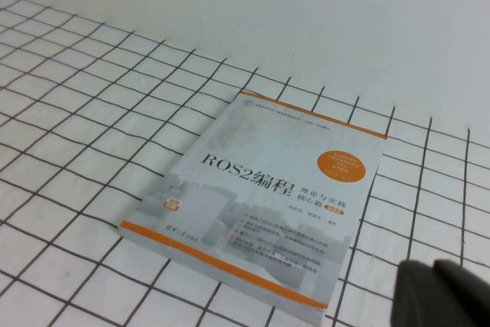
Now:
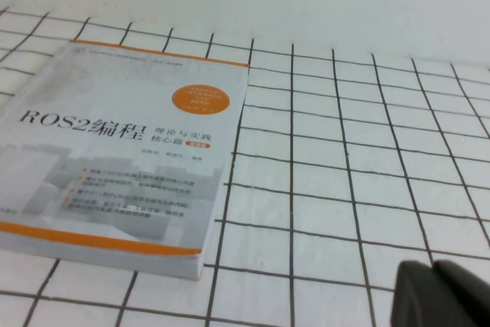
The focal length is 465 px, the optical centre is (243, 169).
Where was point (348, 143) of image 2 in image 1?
[466, 231]
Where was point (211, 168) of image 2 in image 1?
[342, 234]
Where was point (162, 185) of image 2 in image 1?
[302, 241]
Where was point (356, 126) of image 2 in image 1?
[477, 215]
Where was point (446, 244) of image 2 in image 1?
out of view
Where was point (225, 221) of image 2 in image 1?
[347, 281]
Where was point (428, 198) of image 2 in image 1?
out of view
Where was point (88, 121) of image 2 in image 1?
[251, 172]
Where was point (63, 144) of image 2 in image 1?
[232, 189]
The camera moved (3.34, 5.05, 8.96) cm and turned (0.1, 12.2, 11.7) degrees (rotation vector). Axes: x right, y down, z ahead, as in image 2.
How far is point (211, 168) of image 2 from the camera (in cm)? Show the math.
Same point in image 1: (342, 234)
Lens distortion: small
With the camera's turn undone = (342, 234) rotated by (-0.1, -12.2, -11.7) degrees = (253, 222)
Disparity in y = 222 − 168 = 54 px
Pixels from centre = 222 − 169 = 53 px
Depth = (focal length × move down − pixels from centre × move ahead) ÷ disparity = (465 × 5.05 − 53 × 8.96) ÷ 54 = (2348.25 − 474.88) ÷ 54 = 1873.37 ÷ 54 = 34.7 cm
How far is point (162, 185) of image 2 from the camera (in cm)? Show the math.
Same point in image 1: (302, 241)
Lens distortion: small
With the camera's turn undone = (302, 241) rotated by (-0.1, -12.2, -11.7) degrees = (217, 238)
Disparity in x = 217 − 162 = 55 px
Pixels from centre = 217 − 243 = -26 px
Depth = (focal length × move right − pixels from centre × move ahead) ÷ disparity = (465 × 3.34 − (-26) × 8.96) ÷ 55 = (1553.1 − (-232.96)) ÷ 55 = 1786.06 ÷ 55 = 32.5 cm
